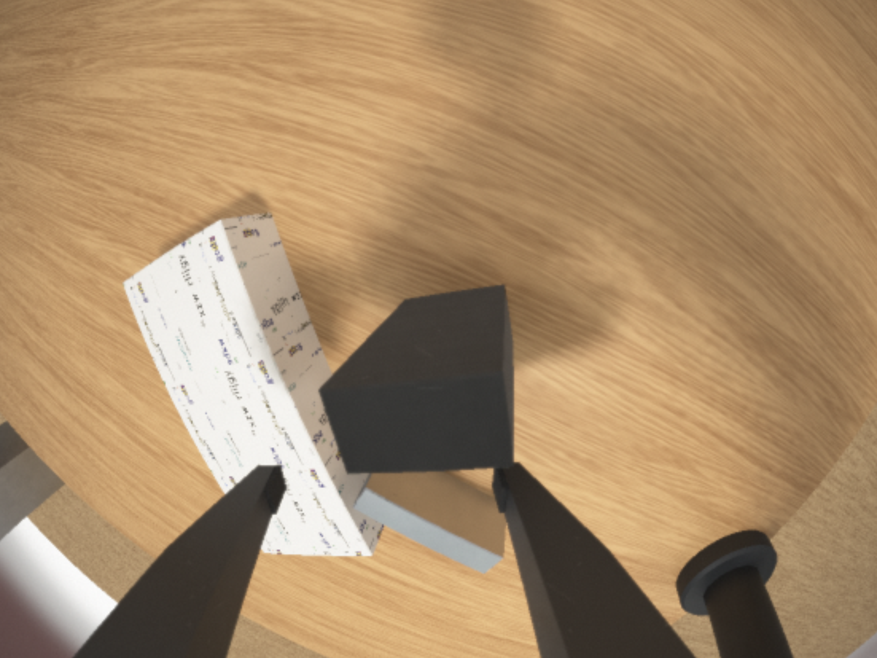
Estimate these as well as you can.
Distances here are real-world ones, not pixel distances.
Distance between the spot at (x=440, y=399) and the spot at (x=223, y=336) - 132 mm
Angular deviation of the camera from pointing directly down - 20 degrees
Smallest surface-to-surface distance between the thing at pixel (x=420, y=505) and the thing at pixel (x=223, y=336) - 4 mm
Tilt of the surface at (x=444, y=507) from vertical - 0 degrees
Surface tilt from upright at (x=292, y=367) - 0 degrees
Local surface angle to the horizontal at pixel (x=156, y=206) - 0 degrees
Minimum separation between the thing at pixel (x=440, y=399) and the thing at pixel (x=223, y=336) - 54 mm
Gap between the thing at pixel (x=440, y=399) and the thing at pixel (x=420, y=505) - 62 mm
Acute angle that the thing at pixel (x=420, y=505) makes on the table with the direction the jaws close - 29 degrees
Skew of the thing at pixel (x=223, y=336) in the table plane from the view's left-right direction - 73 degrees
